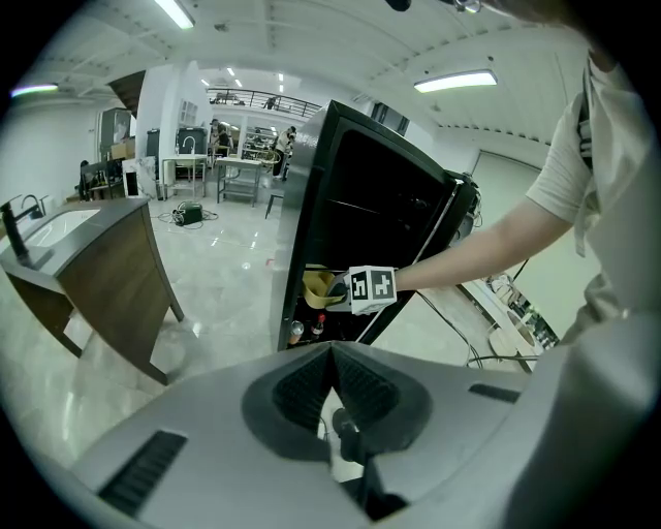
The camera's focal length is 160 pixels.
Query: is the spot at column 329, row 299 further away than 0.7 m from cam
Result: no
Query: Along the viewing direction, how far away is the spot at column 284, row 151 (m)?
Result: 3.39
Query: If I'm looking through this camera, how far away is the spot at column 295, row 321 (m)?
Result: 0.62
Query: When you look at this photo, can you tell me which of the two, the spot at column 226, row 203 or the spot at column 408, row 321, is positioned farther away from the camera that took it?
Result: spot at column 226, row 203
Query: Estimate how far from the lens the spot at column 213, row 247 is. [m]
Result: 1.40
Query: Report the depth value at the spot at column 455, row 296. [m]
Result: 2.18
Query: If you stretched a string from the spot at column 455, row 296 straight to the spot at column 408, row 321, how long would it be (m)?
Result: 1.59
